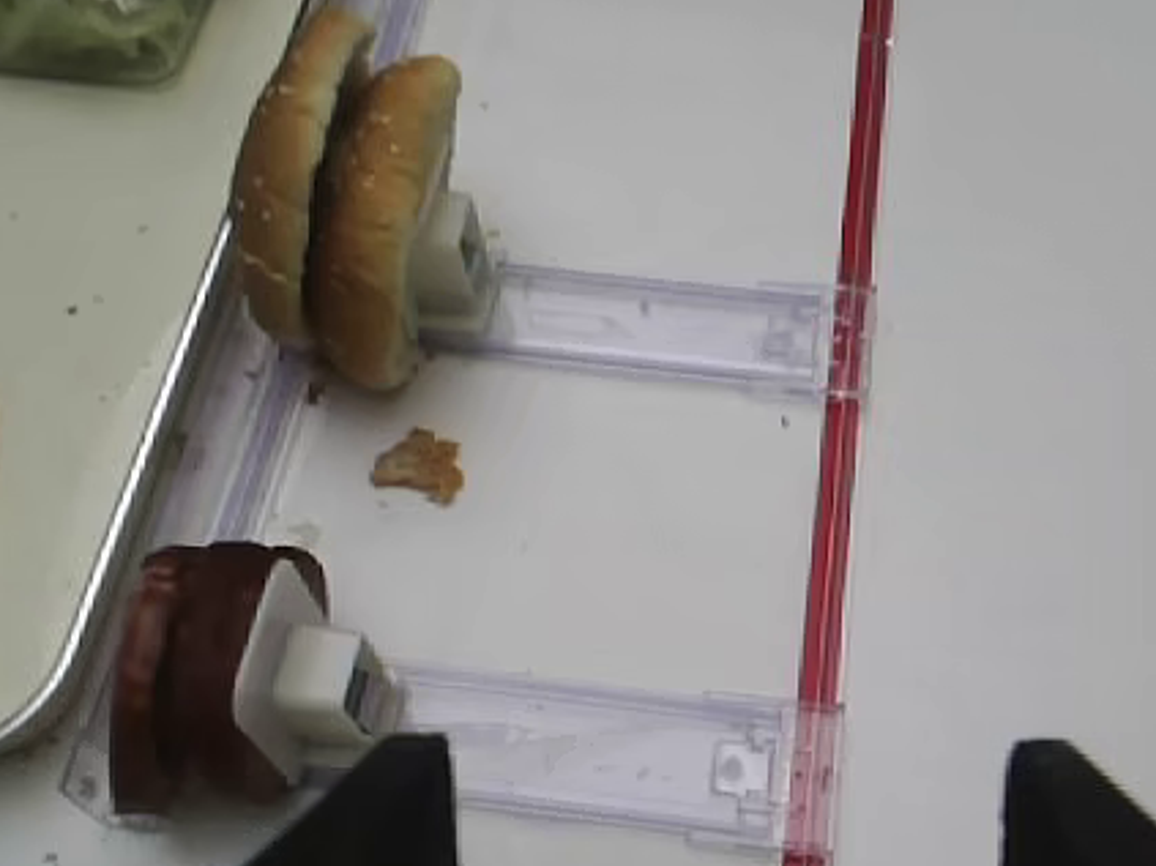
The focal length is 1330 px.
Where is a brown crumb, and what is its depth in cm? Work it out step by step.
Pixel: (424, 460)
Endpoints: (385, 453), (462, 474)
Span in pixels = sqrt((462 - 385)^2 + (474 - 453)^2) = 80 px
Real span: about 2.3 cm
Depth = focal length * real span / span in pixels = 1330 * 2.3 / 80 = 38.2 cm
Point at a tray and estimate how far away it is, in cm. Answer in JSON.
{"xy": [72, 198], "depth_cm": 42.2}
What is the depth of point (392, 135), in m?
0.337
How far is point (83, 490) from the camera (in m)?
0.373
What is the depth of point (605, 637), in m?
0.358
